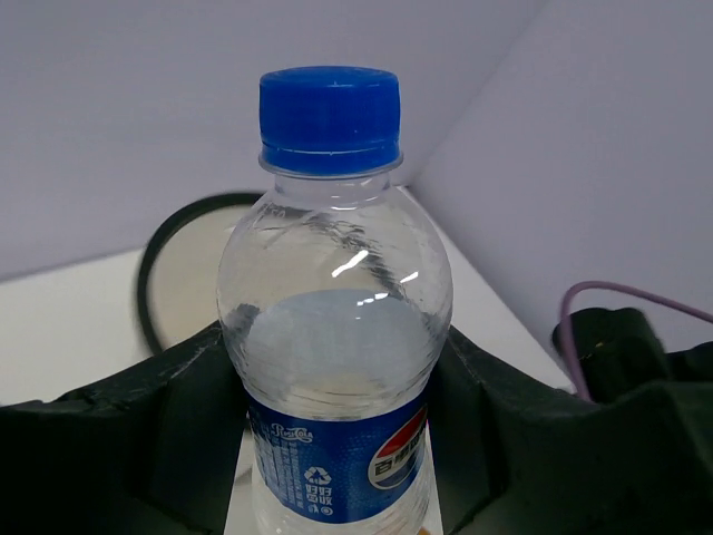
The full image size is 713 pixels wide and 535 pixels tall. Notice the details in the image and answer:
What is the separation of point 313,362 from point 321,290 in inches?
0.61

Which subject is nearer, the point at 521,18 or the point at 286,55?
the point at 286,55

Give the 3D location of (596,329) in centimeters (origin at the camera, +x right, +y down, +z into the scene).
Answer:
(19.3, 4.6, 34.8)

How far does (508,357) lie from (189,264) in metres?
0.605

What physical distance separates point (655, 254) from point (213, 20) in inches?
27.89

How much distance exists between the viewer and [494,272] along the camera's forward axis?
0.891 metres

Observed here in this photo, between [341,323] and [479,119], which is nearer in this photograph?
[341,323]

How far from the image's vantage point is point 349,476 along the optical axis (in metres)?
0.107

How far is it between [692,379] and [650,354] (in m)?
0.054

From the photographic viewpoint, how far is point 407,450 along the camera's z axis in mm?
113

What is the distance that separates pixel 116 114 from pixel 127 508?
1.329 feet

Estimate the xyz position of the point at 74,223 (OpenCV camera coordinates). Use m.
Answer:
(-0.296, -0.051, 0.455)

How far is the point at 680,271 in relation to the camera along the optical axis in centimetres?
67.9

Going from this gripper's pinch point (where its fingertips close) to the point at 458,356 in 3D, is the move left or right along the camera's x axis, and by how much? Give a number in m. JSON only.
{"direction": "right", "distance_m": 0.030}

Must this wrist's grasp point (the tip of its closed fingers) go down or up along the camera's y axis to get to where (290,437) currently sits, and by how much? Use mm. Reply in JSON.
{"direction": "down", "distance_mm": 23}

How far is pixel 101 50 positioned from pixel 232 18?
112 mm

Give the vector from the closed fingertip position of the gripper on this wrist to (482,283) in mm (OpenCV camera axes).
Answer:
(253, 7, 705)

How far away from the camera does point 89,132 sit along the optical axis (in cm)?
38.4

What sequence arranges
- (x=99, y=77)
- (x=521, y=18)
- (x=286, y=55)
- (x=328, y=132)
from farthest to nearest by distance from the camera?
(x=521, y=18) > (x=286, y=55) > (x=99, y=77) > (x=328, y=132)

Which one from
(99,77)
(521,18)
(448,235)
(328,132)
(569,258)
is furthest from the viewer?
(448,235)

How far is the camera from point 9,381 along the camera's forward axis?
0.405 metres

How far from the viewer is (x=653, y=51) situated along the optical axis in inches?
24.65

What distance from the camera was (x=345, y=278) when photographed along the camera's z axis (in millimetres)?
93

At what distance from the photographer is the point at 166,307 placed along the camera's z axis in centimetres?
26.5

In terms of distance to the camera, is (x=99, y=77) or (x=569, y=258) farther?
(x=569, y=258)

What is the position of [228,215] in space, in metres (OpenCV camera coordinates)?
(-0.099, -0.043, 0.340)

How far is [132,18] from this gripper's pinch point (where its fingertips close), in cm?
32.3
